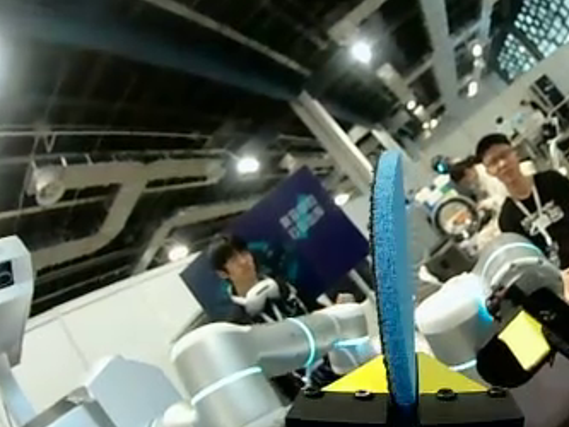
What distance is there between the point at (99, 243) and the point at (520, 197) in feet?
20.9 feet.
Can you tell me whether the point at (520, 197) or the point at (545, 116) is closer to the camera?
The point at (520, 197).
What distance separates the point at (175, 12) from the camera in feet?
13.7 feet.
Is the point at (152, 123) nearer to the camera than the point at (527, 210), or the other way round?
The point at (527, 210).
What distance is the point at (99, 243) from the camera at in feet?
19.4 feet.
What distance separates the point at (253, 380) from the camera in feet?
1.6 feet.
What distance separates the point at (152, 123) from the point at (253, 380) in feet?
18.7 feet.
